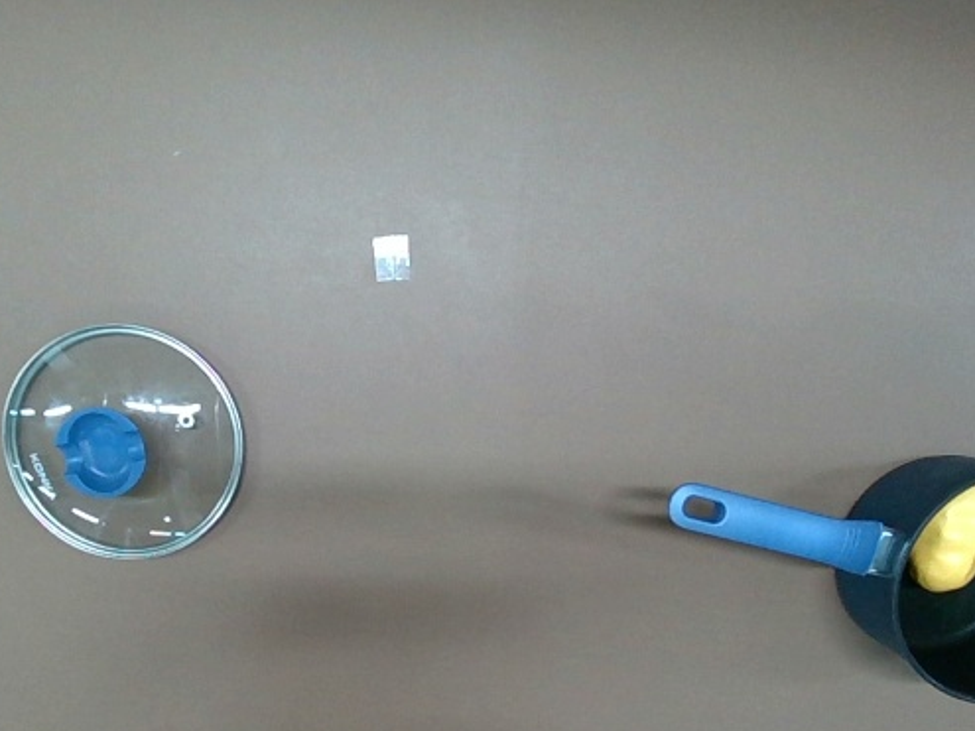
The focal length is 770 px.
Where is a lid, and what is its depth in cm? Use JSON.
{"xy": [123, 471], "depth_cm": 51.4}
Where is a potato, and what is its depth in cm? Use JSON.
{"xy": [960, 538], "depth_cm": 53.2}
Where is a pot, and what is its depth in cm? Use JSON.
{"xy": [956, 605], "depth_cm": 58.9}
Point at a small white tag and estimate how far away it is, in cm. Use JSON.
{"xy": [392, 261], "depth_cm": 54.0}
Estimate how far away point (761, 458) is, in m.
0.575
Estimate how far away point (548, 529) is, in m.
0.580
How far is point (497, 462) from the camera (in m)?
0.569
